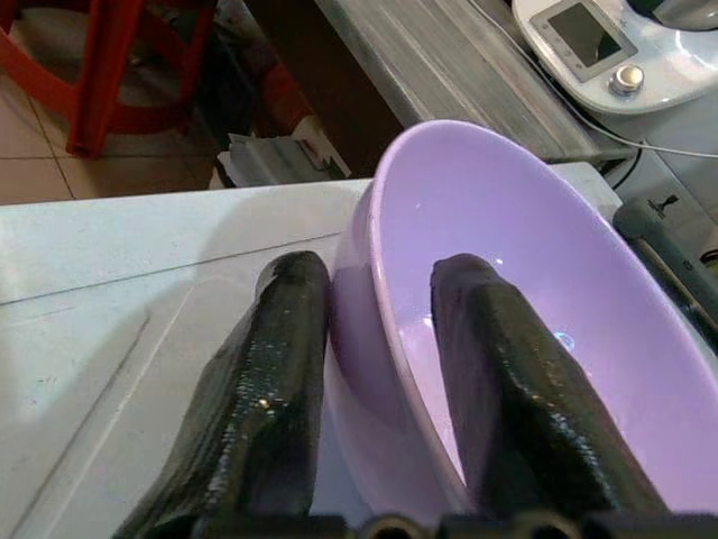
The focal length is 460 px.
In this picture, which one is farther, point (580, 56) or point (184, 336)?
point (580, 56)

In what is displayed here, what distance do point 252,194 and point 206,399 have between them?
12.5 cm

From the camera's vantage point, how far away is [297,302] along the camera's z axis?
7.6cm

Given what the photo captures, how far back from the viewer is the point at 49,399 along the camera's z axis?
9.8cm

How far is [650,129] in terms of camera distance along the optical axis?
0.591m

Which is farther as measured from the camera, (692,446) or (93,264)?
(692,446)

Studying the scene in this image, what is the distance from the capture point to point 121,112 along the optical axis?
92.8 cm

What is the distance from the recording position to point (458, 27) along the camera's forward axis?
1.580 feet

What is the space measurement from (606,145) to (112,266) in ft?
2.029

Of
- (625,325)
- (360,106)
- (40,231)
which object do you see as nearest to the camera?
(40,231)

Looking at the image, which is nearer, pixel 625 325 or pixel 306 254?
pixel 306 254

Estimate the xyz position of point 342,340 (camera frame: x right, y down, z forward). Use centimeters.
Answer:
(-0.3, 1.6, 9.2)

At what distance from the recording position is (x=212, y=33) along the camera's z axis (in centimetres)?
92.5

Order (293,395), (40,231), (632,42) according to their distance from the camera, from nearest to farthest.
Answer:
(293,395)
(40,231)
(632,42)

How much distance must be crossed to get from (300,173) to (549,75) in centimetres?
48.7

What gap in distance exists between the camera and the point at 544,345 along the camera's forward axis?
6.5 centimetres

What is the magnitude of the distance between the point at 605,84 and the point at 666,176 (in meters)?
0.343

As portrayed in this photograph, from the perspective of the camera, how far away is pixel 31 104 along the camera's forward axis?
95.6cm

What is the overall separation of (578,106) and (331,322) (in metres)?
0.634

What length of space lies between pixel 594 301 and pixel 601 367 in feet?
0.091

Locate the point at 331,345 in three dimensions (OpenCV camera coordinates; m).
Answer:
(-0.006, 0.018, 0.097)

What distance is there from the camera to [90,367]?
10.7 cm

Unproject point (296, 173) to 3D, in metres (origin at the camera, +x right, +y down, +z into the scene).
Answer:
(-0.122, -0.178, 0.906)
